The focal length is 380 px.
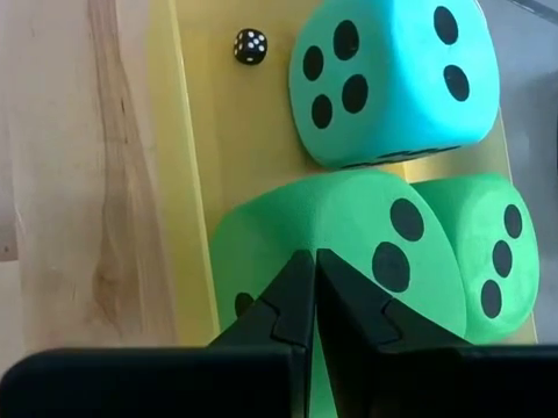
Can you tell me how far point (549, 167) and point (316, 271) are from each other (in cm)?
263.0

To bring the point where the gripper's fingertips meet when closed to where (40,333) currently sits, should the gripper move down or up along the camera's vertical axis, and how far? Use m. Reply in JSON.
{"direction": "down", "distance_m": 0.032}

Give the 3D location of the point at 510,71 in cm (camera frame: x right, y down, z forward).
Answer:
(130.0, -77.2, 208.2)

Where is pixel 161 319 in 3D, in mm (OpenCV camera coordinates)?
(-55, 52, 177)

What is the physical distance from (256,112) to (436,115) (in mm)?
95

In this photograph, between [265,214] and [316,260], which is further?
[265,214]

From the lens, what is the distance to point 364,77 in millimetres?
166

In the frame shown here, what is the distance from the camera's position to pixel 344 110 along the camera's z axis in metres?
0.178

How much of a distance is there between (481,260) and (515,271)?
28 millimetres

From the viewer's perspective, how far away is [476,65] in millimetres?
177

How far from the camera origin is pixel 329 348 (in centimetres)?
8.8

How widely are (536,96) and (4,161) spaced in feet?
8.819

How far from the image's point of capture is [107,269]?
0.167m

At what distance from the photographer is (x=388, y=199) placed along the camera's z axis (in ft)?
0.418

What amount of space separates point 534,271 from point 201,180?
0.176 m

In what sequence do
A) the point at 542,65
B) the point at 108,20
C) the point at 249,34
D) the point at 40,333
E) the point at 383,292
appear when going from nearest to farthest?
the point at 383,292
the point at 40,333
the point at 108,20
the point at 249,34
the point at 542,65

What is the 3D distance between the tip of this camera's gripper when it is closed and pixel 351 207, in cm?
2.3

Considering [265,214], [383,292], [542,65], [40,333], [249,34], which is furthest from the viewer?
[542,65]

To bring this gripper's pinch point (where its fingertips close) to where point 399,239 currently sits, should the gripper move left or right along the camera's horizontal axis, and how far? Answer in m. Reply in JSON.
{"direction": "right", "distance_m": 0.028}

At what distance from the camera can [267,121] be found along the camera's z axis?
0.214 m

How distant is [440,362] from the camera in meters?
0.039

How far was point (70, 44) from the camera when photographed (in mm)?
168

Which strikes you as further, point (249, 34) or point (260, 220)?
point (249, 34)

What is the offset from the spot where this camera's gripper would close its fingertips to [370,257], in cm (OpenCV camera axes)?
(1.6, -0.3, 0.8)

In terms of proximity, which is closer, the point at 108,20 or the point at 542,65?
the point at 108,20

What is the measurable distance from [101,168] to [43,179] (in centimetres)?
2.3

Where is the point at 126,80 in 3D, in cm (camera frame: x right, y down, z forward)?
(-7.2, -6.0, 17.8)
